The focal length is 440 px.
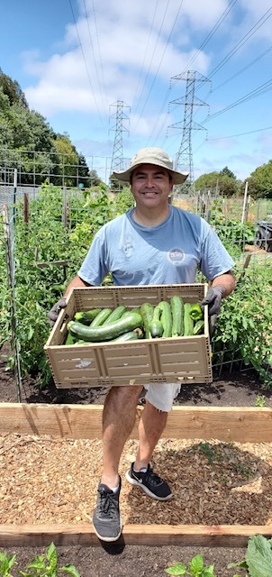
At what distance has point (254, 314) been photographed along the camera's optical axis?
4.32m

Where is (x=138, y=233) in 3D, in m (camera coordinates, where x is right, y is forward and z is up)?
(0.01, 2.56, 0.33)

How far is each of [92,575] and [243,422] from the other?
1.63m

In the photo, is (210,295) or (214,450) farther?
(214,450)

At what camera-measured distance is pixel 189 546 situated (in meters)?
2.39

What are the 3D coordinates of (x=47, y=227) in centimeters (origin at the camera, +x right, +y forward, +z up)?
(-157, 772, 108)

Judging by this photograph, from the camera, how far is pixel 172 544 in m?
2.39

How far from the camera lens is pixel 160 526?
2.40 m

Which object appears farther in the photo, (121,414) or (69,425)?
(69,425)

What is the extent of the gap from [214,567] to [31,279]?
2.79 meters

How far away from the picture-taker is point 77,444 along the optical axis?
3340mm

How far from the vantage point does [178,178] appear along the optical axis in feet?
8.92

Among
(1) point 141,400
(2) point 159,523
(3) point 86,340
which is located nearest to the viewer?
(3) point 86,340

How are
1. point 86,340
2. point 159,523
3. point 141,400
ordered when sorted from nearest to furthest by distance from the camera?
point 86,340 < point 159,523 < point 141,400

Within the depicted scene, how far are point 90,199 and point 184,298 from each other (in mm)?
7184

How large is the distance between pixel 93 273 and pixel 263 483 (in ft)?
6.24

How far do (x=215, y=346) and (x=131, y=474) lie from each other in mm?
1962

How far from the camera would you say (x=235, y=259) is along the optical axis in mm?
5770

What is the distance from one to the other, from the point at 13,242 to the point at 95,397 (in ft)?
5.27

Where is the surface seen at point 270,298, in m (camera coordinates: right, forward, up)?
(1.35, 4.38, -0.10)

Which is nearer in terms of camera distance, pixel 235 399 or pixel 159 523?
pixel 159 523

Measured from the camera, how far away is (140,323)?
2275mm

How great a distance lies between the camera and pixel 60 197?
11.7 m
